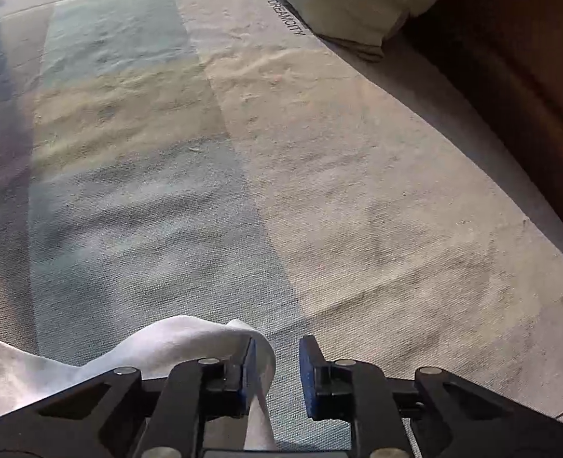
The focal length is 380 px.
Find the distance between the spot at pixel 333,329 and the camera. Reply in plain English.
Roughly 24.7cm.
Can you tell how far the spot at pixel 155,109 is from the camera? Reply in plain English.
That's 34.2cm.
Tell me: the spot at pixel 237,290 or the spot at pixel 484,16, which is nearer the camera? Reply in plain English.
The spot at pixel 237,290 is closer to the camera.
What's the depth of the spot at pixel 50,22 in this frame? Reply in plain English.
Depth: 43.7cm.
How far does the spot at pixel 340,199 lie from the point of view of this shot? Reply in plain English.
The camera is 31.0cm from the spot at pixel 340,199.
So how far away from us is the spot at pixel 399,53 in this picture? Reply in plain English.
Maybe 46.9cm.
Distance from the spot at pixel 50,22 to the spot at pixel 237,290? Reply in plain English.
About 50.2cm.
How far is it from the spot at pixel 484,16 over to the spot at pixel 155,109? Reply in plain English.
About 41.8cm apart.
